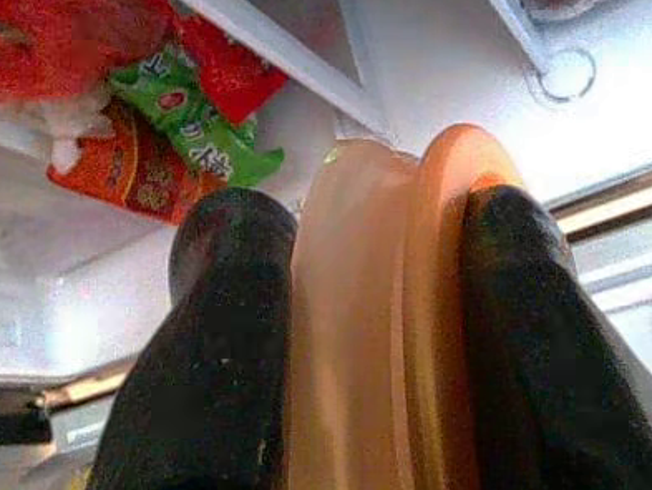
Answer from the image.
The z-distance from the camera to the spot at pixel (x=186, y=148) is 0.59 m.
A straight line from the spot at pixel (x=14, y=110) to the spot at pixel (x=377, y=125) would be 0.31 m long.
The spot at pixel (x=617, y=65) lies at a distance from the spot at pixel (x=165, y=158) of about 0.39 m.
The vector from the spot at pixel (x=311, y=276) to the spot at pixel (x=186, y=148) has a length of 0.53 m.
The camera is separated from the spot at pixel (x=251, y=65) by 0.54 m.
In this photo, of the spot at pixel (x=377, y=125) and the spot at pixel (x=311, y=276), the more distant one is the spot at pixel (x=377, y=125).
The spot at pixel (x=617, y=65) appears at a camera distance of 0.52 m.
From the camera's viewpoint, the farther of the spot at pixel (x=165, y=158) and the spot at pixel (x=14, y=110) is the spot at pixel (x=165, y=158).
